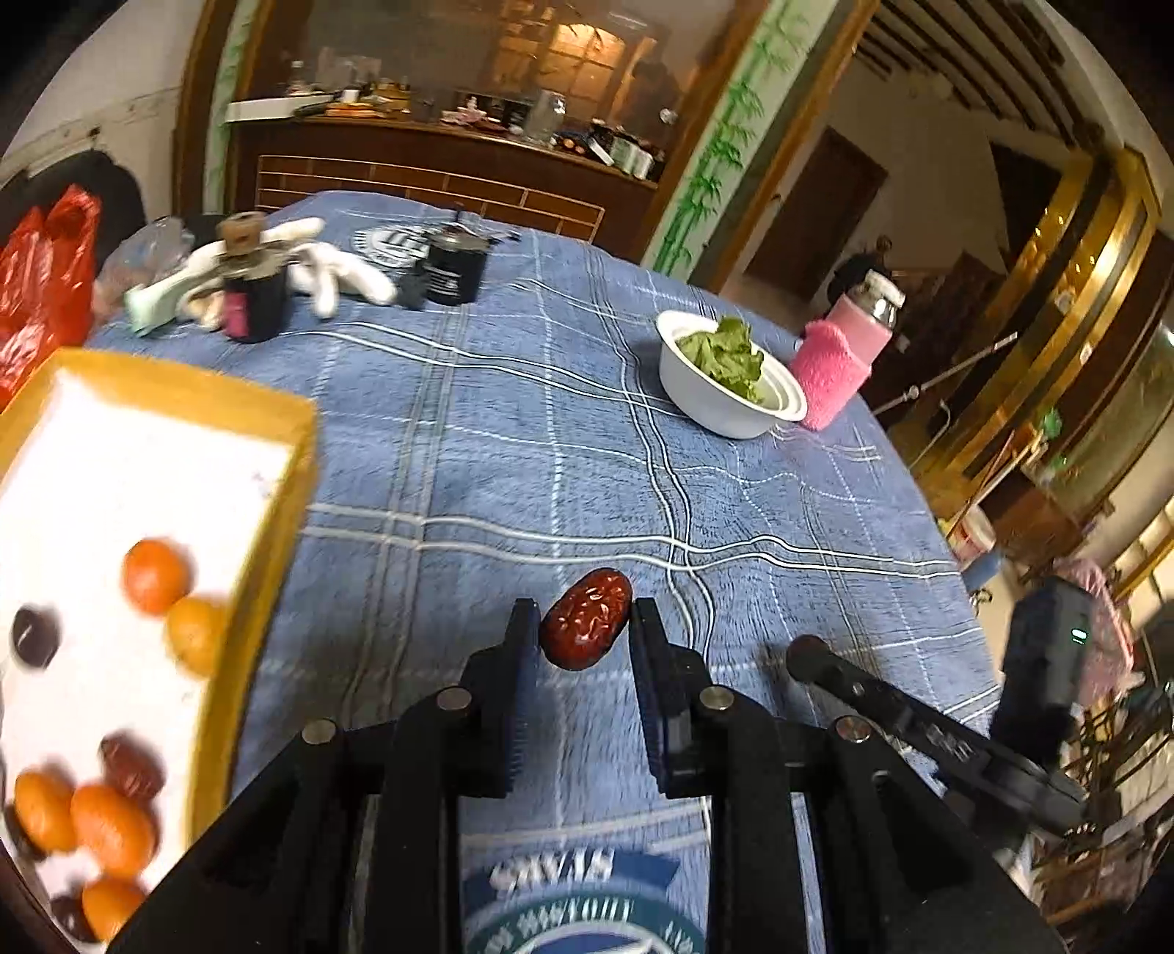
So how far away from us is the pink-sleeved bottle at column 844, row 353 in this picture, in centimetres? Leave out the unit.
37.7
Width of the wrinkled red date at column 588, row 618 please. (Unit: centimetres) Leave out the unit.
2.3
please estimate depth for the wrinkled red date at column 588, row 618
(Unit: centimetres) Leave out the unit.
13.5
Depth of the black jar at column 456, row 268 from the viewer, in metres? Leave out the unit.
0.336
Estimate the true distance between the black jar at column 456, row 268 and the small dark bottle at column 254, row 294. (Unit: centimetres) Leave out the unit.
17.1
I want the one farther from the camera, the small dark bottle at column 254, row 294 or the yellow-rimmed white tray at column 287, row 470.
small dark bottle
